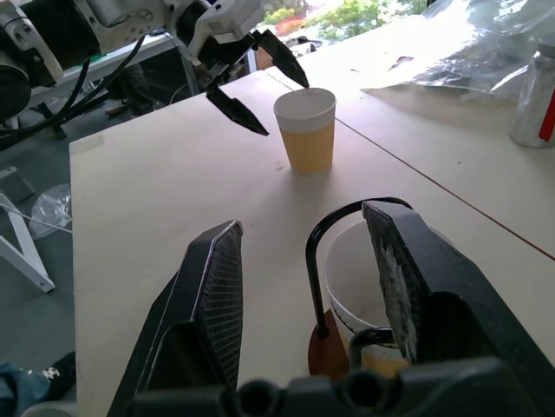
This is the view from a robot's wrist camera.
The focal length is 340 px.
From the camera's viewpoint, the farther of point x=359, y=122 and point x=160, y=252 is point x=359, y=122.
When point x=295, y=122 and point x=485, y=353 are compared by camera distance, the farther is point x=295, y=122.
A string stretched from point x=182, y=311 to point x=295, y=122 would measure 34.8 centimetres.
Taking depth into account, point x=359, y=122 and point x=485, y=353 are 48.6 centimetres apart.
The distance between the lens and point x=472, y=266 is 6.5 centimetres.
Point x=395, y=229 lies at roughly 7.4 centimetres from the camera.
